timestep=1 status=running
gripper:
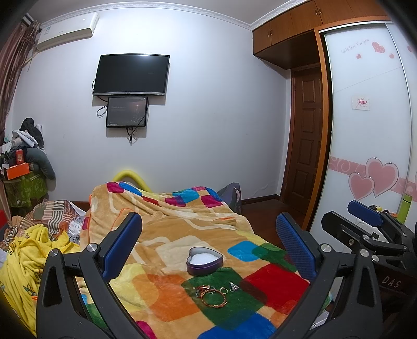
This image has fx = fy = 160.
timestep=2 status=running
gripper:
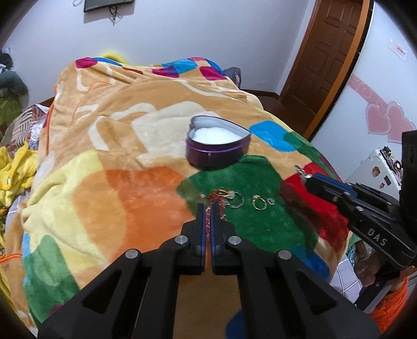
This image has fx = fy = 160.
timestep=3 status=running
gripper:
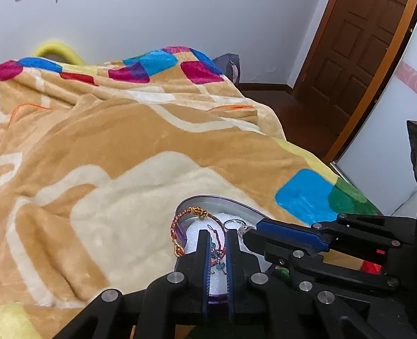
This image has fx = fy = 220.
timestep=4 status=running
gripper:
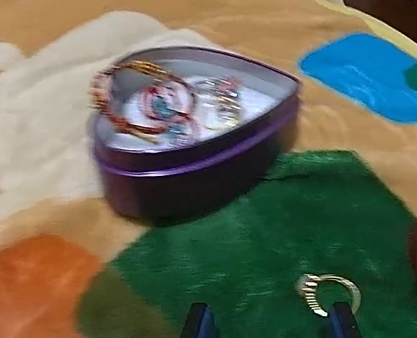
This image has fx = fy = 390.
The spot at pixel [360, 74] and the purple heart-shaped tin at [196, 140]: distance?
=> In the real scene, the spot at pixel [360, 74] and the purple heart-shaped tin at [196, 140] are separated by 0.5 ft, point to point.
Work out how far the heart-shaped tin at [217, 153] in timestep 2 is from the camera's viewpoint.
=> The picture puts the heart-shaped tin at [217, 153] in timestep 2 at a depth of 0.7 ft.
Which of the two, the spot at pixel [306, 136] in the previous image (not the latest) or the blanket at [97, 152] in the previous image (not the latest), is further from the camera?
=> Of the pair the spot at pixel [306, 136] in the previous image (not the latest) and the blanket at [97, 152] in the previous image (not the latest), the one farther out is the spot at pixel [306, 136] in the previous image (not the latest).
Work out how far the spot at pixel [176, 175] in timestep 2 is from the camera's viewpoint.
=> The camera is separated from the spot at pixel [176, 175] in timestep 2 by 0.7 ft.
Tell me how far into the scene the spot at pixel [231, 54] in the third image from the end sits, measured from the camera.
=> The depth at the spot at pixel [231, 54] in the third image from the end is 4.4 ft.
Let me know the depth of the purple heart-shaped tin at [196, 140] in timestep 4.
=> Looking through the camera, the purple heart-shaped tin at [196, 140] in timestep 4 is about 0.5 ft away.
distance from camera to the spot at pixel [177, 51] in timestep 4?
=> Relative to the camera, the spot at pixel [177, 51] in timestep 4 sits at a depth of 0.7 ft.
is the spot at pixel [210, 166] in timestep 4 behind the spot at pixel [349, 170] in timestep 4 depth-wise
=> nope
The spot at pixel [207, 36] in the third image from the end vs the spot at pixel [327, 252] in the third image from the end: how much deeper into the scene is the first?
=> Relative to the spot at pixel [327, 252] in the third image from the end, the spot at pixel [207, 36] in the third image from the end is further back by 3.1 ft.
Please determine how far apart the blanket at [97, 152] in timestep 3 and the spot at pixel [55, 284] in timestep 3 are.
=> The blanket at [97, 152] in timestep 3 and the spot at pixel [55, 284] in timestep 3 sit about 0.5 ft from each other.
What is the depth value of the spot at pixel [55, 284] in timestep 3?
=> Relative to the camera, the spot at pixel [55, 284] in timestep 3 sits at a depth of 0.4 ft.
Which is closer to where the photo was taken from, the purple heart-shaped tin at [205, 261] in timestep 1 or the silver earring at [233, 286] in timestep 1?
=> Comparing the purple heart-shaped tin at [205, 261] in timestep 1 with the silver earring at [233, 286] in timestep 1, the nearer to the camera is the silver earring.
